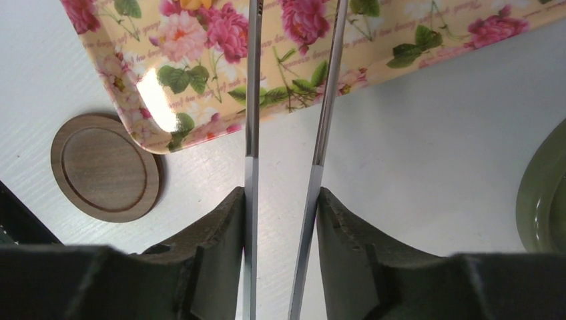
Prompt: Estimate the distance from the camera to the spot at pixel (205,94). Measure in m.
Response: 0.198 metres

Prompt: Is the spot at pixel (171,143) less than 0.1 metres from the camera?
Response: no

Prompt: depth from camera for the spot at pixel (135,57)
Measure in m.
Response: 0.195 metres

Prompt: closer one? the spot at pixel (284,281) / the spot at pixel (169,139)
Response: the spot at pixel (169,139)

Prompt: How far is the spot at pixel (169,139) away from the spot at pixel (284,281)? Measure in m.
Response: 0.149 metres

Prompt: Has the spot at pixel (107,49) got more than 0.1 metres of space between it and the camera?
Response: yes

